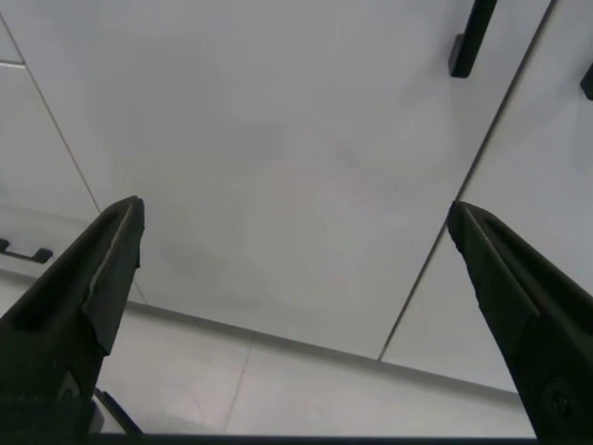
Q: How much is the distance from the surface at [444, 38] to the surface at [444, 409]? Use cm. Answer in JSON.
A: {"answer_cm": 58.9}
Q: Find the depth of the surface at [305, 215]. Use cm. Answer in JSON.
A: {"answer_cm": 41.9}
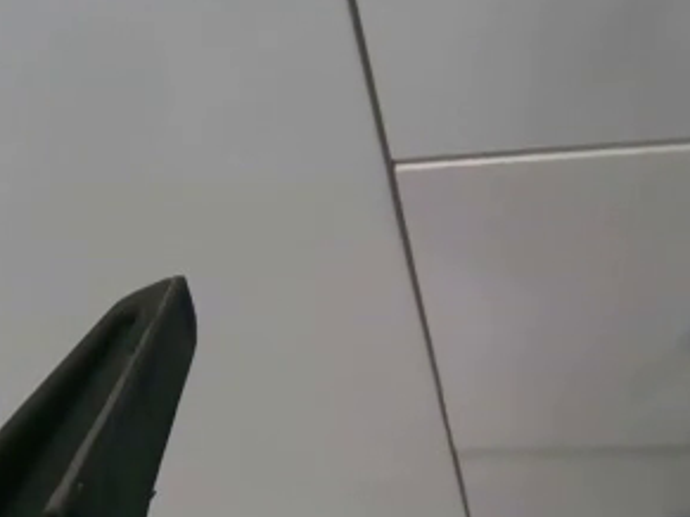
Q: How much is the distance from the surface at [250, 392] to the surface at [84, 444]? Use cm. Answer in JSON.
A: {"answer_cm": 33.7}
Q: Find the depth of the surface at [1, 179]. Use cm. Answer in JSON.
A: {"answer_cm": 31.9}
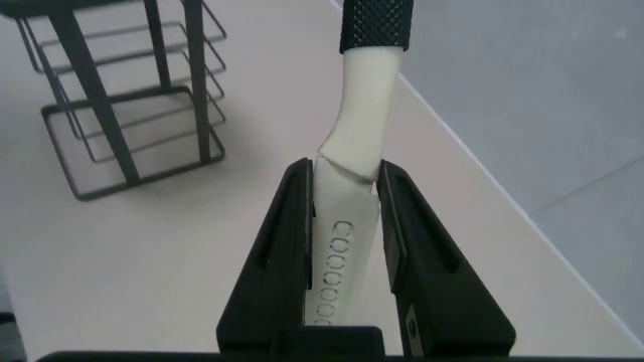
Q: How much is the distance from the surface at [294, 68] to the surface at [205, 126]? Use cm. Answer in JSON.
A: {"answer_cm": 22.9}
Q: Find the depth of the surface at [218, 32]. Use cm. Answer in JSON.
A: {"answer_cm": 47.7}
